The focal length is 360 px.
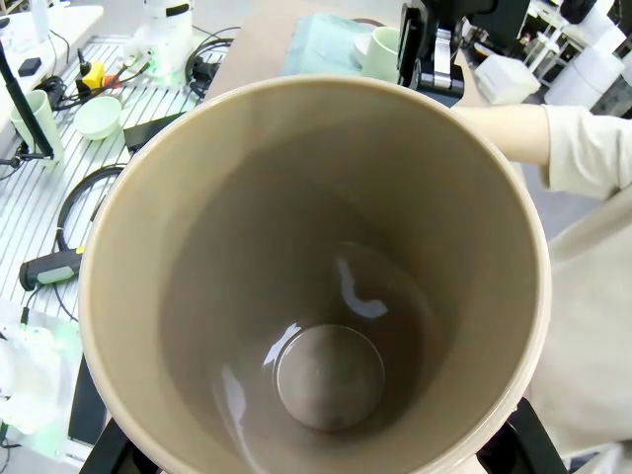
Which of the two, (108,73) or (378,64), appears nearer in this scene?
(378,64)

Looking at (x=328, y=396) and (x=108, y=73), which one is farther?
(x=108, y=73)

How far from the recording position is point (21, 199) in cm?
56.1

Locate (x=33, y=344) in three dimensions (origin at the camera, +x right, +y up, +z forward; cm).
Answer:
(-43.2, -14.8, 40.0)

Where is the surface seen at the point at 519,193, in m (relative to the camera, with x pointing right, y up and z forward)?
(0.049, 0.013, 0.078)

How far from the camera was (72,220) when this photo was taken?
0.57m

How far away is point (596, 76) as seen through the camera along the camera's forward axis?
6.081 feet

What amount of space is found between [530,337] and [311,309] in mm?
109

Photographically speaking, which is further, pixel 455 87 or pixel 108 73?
pixel 108 73

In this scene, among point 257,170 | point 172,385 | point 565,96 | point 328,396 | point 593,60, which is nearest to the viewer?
point 172,385

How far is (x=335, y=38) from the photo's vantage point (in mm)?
725

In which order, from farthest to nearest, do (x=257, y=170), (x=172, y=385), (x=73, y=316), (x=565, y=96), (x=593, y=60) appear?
(x=565, y=96), (x=593, y=60), (x=73, y=316), (x=257, y=170), (x=172, y=385)

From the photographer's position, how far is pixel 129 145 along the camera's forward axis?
0.66m

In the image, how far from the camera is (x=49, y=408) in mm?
400

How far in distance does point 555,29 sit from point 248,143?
3269 mm

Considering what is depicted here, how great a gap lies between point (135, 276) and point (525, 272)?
104mm

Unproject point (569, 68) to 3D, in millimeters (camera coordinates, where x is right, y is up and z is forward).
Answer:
(1958, 1392, 2086)

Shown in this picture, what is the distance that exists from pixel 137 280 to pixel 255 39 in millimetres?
758

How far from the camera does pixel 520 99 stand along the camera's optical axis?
7.362 ft

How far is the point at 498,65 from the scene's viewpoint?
2.07 meters

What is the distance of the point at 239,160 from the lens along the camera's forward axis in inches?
4.43

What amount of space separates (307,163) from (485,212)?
0.06 metres
